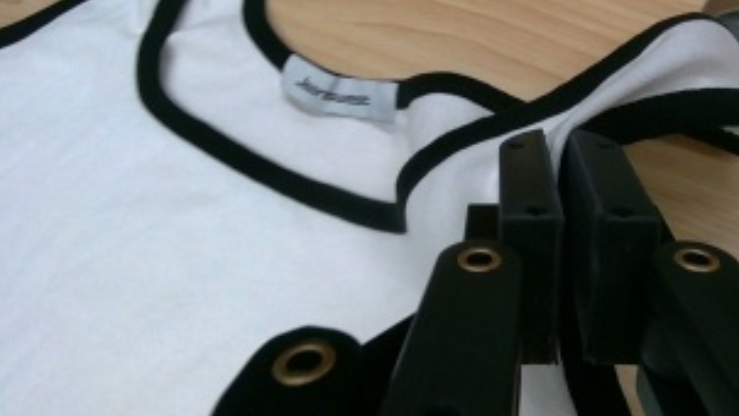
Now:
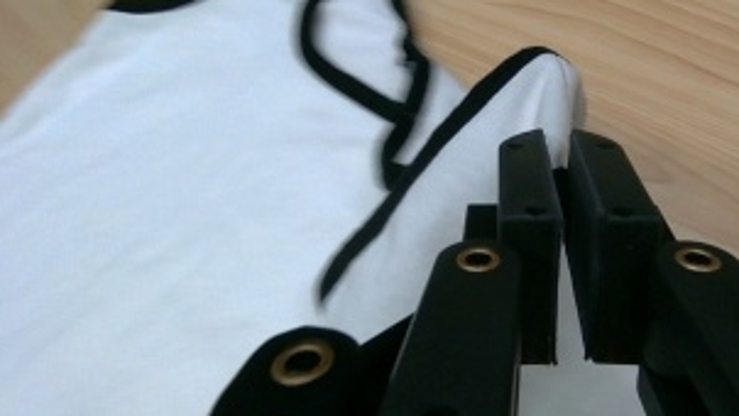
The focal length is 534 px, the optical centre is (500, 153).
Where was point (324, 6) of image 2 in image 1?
[173, 38]
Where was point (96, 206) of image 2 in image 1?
out of view
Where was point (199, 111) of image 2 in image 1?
[25, 173]
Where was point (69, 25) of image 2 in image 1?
out of view
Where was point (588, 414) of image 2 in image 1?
out of view
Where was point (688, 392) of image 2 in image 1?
on the gripper
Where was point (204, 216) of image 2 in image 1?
[27, 304]
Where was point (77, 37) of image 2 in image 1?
out of view
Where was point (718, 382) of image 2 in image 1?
on the gripper
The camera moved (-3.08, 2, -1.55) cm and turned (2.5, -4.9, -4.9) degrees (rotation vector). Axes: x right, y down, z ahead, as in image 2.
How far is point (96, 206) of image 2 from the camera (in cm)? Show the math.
Match in image 1: out of view, so can't triangulate
Depth by eye ~ 20.4 cm
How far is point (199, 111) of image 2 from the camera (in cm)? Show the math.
Match in image 1: (25, 173)
Lens distortion: small
Corrected for the turn = (25, 173) rotated by (-2.5, 4.9, 4.9) degrees = (100, 158)
Disparity in x = 100 - 199 = -99 px
Pixels from centre = 100 - 500 = -400 px
Depth = (focal length * move right - pixels from centre * move ahead) / disparity = (534 * (-3.08) - (-400) * (-1.55)) / (-99) = (-1644.72 - 620) / (-99) = -2264.72 / (-99) = 22.9 cm
